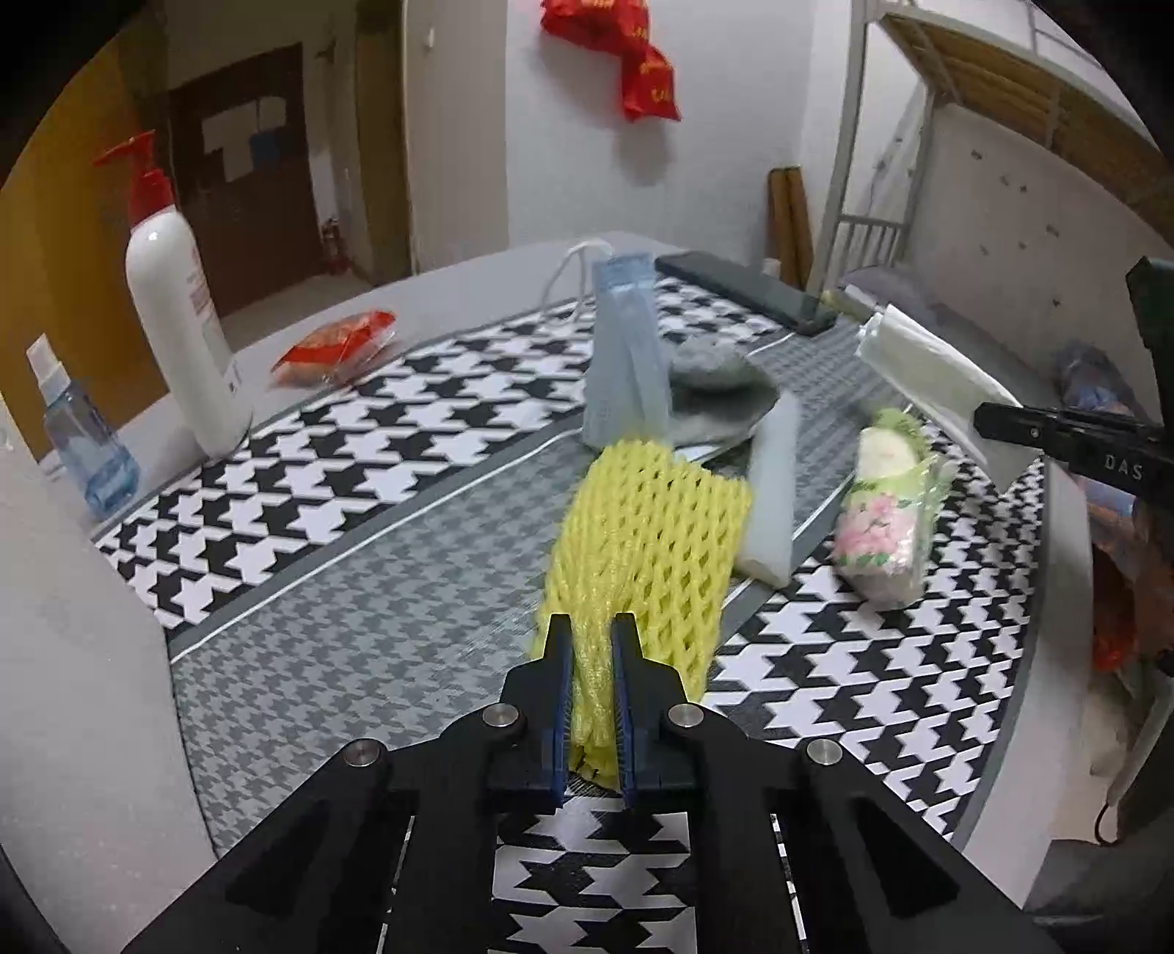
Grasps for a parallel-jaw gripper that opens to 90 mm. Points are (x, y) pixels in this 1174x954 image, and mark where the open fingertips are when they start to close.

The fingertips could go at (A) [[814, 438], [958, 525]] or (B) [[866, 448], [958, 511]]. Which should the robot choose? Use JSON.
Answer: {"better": "A", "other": "finger_hits_object"}

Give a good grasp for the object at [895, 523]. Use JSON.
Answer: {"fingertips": [[820, 487], [938, 556]]}

